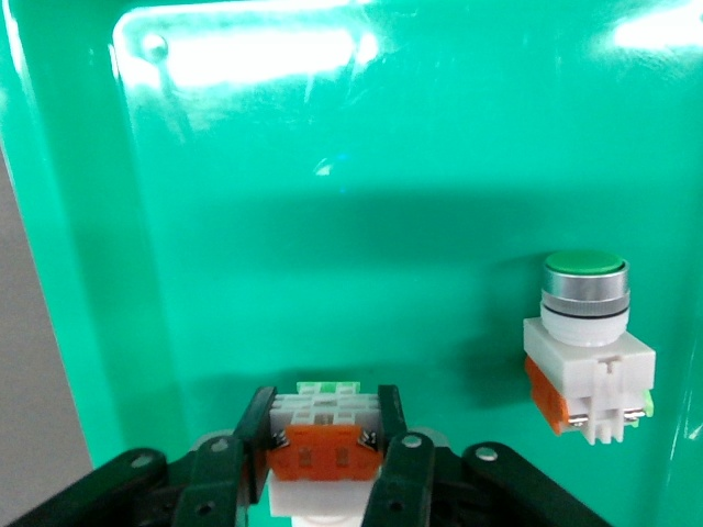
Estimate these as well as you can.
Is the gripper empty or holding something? The gripper has a white and orange part between its fingers.
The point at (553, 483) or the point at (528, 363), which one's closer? the point at (553, 483)
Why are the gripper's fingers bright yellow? They aren't; they're black.
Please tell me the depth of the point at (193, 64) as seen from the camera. 0.144 metres
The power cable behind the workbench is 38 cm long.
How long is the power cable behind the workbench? The power cable is 38 cm long.
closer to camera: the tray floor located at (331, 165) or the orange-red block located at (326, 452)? the orange-red block
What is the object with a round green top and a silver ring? A push button switch.
